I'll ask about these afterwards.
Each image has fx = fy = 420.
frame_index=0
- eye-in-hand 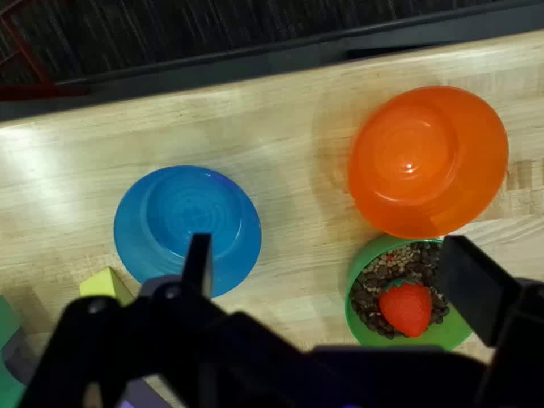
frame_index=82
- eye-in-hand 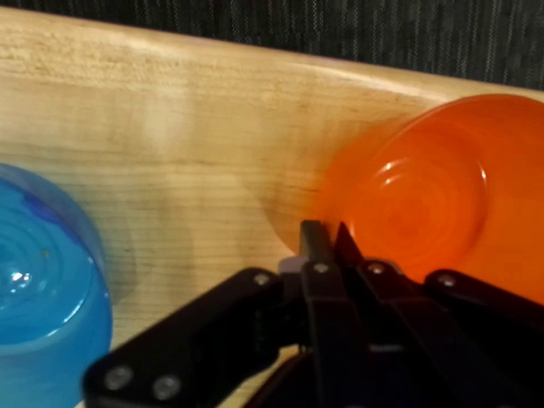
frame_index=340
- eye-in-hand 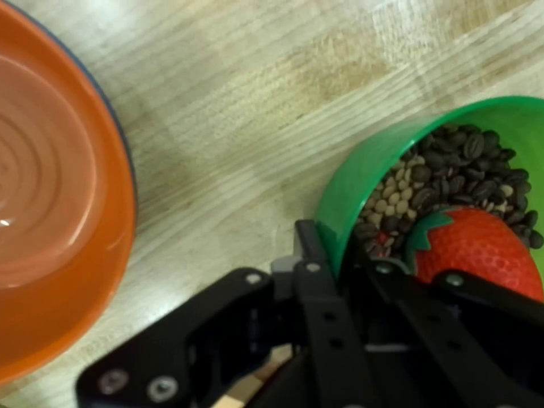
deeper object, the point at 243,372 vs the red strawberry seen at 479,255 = red strawberry seen at 479,255
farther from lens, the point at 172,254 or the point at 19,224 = point at 172,254
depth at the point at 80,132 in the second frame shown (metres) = 0.173
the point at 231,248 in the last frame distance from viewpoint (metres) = 0.187
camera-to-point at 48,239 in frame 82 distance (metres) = 0.180
